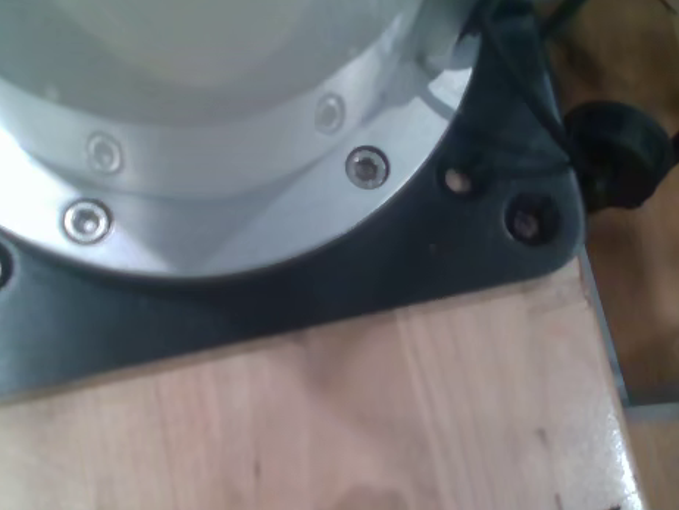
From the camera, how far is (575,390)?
7.42 inches

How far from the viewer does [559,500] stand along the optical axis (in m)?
0.184

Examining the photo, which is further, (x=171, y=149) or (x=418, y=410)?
(x=418, y=410)

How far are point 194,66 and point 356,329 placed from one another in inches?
4.08

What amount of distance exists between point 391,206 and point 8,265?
7.1 centimetres

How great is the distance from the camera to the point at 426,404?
0.607 ft

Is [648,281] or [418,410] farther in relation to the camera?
[648,281]

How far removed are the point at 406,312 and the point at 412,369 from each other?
0.012 m

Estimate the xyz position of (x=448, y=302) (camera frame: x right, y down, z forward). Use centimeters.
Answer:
(2.3, 1.0, 19.0)

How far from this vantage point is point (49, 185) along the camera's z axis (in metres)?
0.135

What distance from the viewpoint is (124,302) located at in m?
0.166

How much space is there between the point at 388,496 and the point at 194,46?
0.119 m

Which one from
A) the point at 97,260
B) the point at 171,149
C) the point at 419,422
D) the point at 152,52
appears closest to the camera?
the point at 152,52

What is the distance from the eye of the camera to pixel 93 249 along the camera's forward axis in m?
0.163

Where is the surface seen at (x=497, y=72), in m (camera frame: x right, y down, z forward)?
(0.031, -0.035, 0.177)

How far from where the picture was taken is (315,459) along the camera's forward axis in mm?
181

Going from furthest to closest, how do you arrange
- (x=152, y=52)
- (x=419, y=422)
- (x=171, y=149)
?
(x=419, y=422) → (x=171, y=149) → (x=152, y=52)

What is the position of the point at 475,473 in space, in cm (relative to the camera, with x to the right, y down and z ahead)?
(2.8, 4.5, 18.3)

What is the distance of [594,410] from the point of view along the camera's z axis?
0.188m

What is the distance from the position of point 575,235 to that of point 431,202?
37 millimetres

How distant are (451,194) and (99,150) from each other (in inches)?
3.13

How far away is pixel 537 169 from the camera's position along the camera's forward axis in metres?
0.192

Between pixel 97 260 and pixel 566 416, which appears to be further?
pixel 566 416
